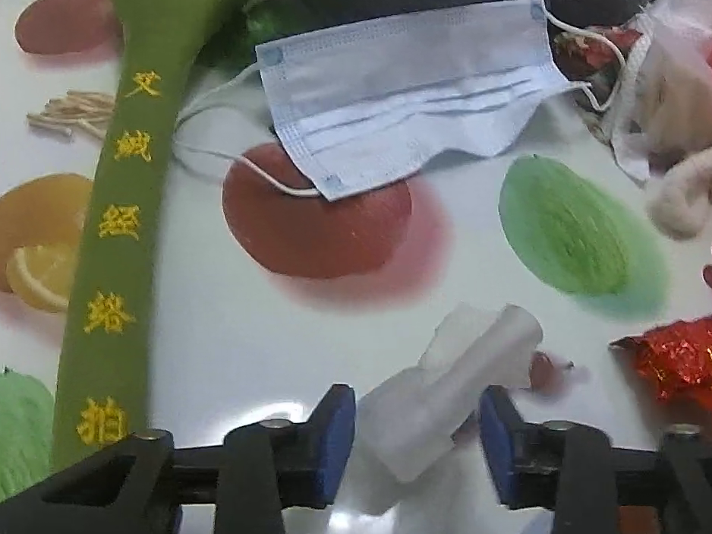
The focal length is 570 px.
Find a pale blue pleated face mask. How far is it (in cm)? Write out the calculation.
Location: (413, 93)
Edges: (404, 14), (442, 153)
Span in pixels = sqrt((442 - 404)^2 + (153 - 14)^2) = 144 px
Physical span ≈ 7.4 cm
Distance from the camera = focal length * physical span / span in pixels = 570 * 7.4 / 144 = 29.3 cm
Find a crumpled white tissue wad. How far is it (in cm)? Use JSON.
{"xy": [466, 383], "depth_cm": 16.3}
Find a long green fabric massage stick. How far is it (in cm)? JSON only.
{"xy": [117, 214], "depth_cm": 18.4}
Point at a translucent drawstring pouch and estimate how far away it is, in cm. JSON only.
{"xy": [657, 93], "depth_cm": 30.5}
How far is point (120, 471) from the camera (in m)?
0.08
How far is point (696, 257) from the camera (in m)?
0.29
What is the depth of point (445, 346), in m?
0.17
